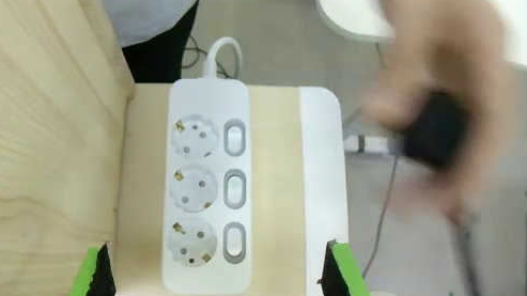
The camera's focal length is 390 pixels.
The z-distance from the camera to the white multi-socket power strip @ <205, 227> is 292 millimeters.
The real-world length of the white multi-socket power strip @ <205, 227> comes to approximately 174 millimeters.
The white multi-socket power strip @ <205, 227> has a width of 66 millimeters.
